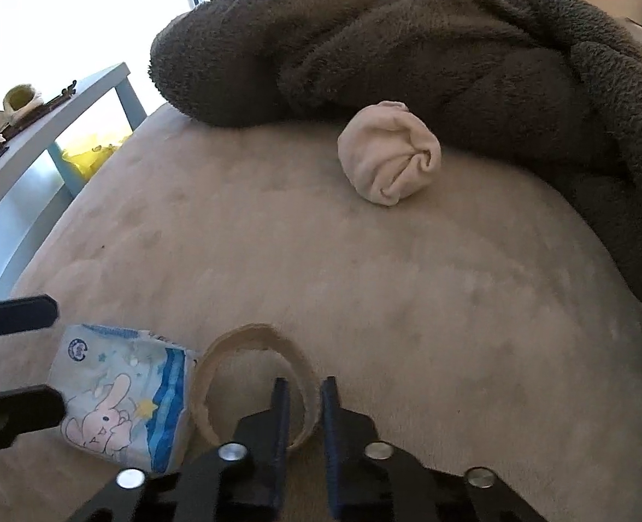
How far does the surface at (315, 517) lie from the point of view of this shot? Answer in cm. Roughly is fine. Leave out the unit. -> 9
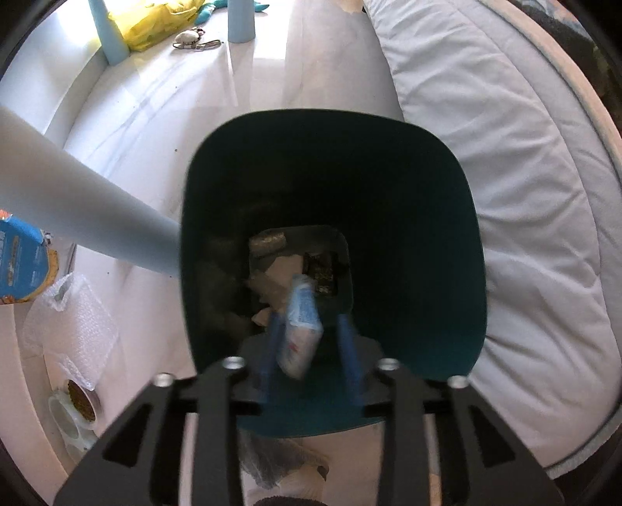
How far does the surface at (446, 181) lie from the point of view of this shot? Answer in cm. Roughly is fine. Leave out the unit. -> 18
